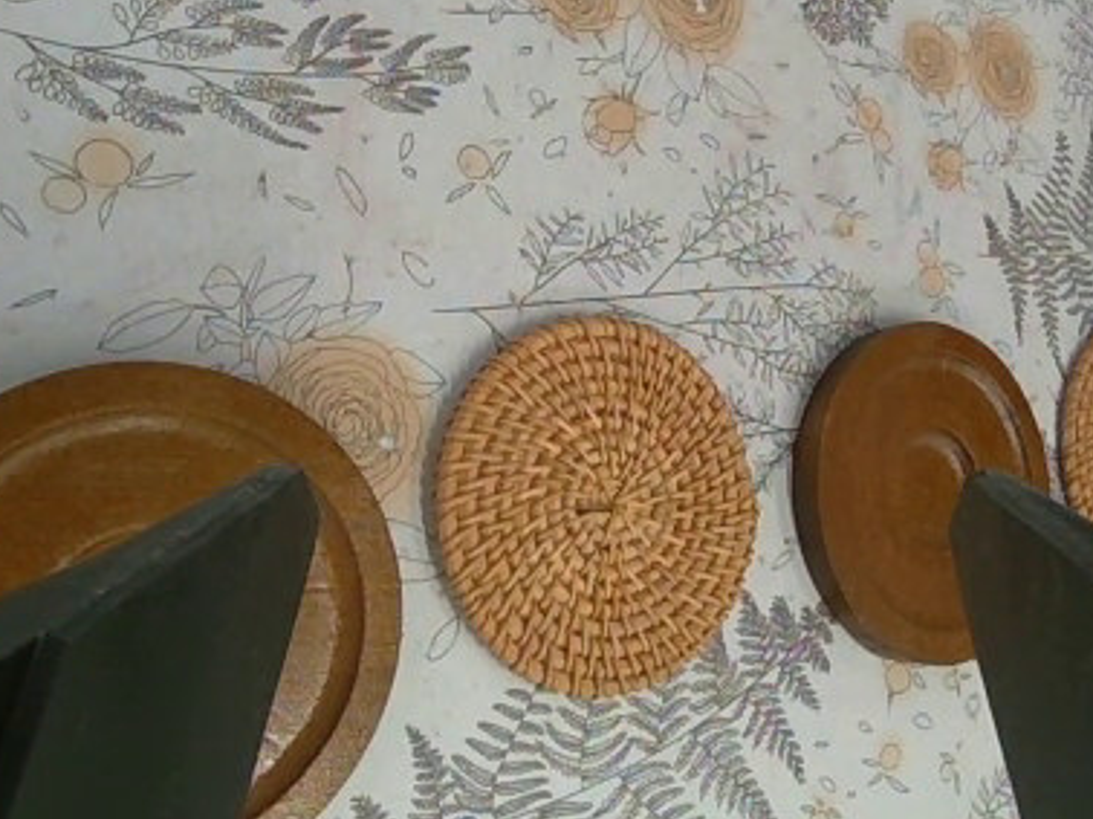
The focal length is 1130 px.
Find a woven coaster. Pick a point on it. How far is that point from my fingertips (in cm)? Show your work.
Where the fingertips would meet: at (630, 493), depth ~ 14.9 cm
Woven coaster: at (597, 487), depth ~ 29.5 cm
Ahead = object depth - fingertip depth = 29.5 - 14.9 = 14.6 cm
Right of the fingertips ~ -1.2 cm
Down from the fingertips ~ 1.7 cm
Straight-line distance = sqrt(ahead**2 + right**2 + down**2) = sqrt(14.6**2 + (-1.2)**2 + 1.7**2) = 14.7 cm
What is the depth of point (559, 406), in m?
0.290
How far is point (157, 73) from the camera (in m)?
0.250
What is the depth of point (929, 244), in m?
0.389
